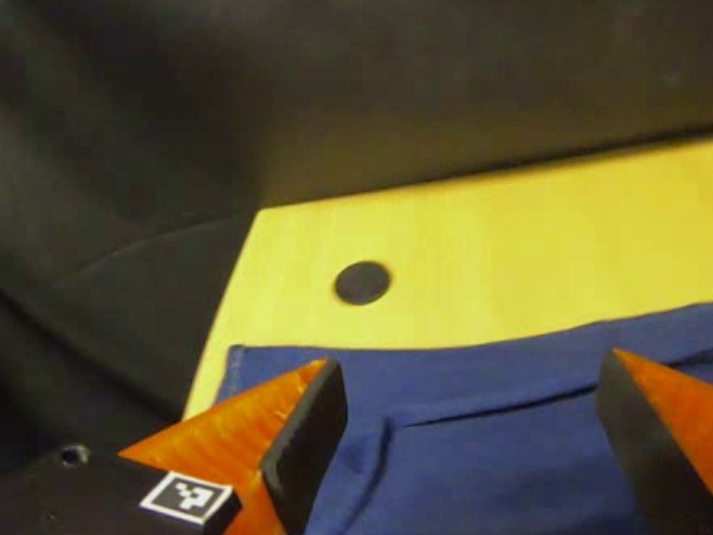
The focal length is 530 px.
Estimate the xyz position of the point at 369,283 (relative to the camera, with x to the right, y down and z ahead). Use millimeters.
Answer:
(9, 13, 362)

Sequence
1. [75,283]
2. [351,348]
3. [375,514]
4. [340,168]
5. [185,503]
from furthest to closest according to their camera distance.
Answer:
1. [75,283]
2. [340,168]
3. [351,348]
4. [375,514]
5. [185,503]

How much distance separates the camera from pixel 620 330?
0.260m

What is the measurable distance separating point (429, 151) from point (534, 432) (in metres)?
0.272

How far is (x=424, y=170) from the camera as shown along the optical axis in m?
0.430

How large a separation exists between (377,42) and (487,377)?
0.258m

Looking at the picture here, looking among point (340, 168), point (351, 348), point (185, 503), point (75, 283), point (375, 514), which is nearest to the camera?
point (185, 503)

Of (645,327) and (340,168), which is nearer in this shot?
(645,327)

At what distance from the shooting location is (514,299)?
30.8 centimetres

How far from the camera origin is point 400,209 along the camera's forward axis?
42.0 cm

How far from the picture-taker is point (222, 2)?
0.308 meters

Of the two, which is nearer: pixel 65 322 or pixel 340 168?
pixel 340 168

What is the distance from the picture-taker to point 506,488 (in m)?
0.218

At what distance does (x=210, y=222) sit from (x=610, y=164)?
0.396 meters

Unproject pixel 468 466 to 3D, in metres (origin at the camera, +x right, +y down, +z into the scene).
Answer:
(0.048, 0.113, 0.234)

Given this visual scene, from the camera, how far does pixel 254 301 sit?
1.264 feet

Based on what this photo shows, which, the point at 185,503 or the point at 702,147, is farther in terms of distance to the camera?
the point at 702,147

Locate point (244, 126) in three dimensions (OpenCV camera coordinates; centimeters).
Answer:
(-9.7, -12.8, 41.3)

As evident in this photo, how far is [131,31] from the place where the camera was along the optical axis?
13.17 inches

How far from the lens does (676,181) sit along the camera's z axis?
335mm

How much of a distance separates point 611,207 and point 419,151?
0.165 metres

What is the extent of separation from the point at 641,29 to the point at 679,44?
3.9 centimetres

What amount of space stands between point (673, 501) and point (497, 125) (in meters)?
0.356
